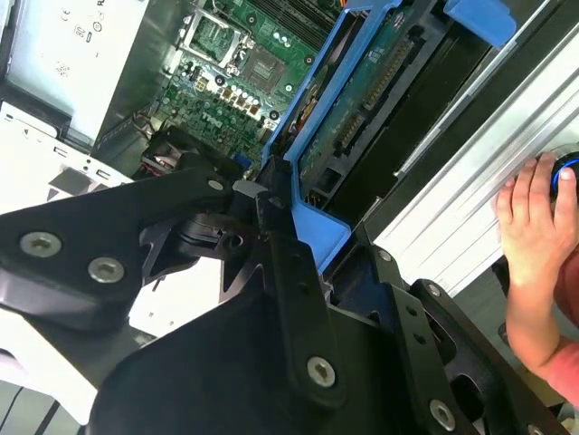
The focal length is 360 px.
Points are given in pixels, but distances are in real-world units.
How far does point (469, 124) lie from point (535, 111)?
242mm

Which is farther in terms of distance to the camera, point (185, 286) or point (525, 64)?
point (185, 286)

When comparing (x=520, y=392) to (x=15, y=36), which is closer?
(x=520, y=392)

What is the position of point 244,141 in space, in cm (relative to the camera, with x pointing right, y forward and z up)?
(-5.4, 45.4, 9.3)

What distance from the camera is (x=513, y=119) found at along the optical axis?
1.476 ft

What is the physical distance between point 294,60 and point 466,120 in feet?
0.68

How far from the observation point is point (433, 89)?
4.44 inches

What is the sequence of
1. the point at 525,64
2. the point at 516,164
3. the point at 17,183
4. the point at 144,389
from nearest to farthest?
1. the point at 144,389
2. the point at 525,64
3. the point at 516,164
4. the point at 17,183

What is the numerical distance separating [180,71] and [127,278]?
1.307 ft

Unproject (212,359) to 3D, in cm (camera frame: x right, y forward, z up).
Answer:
(-1.4, 6.4, -2.6)

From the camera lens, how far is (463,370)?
9.7 centimetres

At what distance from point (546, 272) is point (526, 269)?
0.03m

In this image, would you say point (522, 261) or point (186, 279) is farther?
point (186, 279)

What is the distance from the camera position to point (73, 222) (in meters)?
0.07

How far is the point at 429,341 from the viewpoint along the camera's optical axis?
8.5cm

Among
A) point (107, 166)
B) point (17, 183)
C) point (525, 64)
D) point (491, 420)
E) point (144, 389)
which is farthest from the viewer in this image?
point (17, 183)

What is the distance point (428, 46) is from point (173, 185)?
0.09m

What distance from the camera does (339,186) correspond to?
0.427 feet

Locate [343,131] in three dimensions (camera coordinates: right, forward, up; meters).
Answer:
(0.019, 0.124, 0.029)

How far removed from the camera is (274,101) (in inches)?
16.82

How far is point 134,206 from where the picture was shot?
84 millimetres

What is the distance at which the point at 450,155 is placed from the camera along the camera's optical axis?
0.957ft

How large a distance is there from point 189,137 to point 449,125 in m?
0.26
